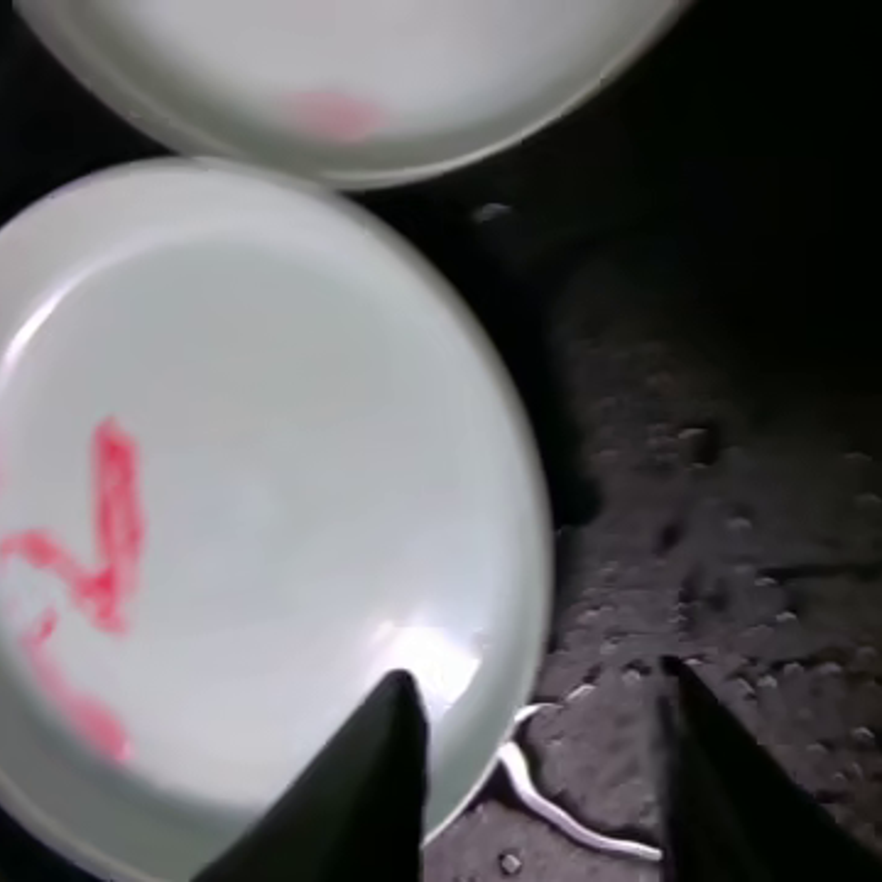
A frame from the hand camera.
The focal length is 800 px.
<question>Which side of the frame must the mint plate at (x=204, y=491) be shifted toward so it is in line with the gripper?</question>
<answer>right</answer>
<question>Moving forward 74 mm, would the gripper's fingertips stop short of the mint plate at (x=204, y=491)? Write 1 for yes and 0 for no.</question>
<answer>1</answer>
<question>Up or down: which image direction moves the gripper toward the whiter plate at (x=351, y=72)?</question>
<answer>up</answer>
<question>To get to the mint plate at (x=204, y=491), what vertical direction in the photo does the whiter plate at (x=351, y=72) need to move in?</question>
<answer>down</answer>
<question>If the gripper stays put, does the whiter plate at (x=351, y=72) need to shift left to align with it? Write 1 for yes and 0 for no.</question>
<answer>0</answer>
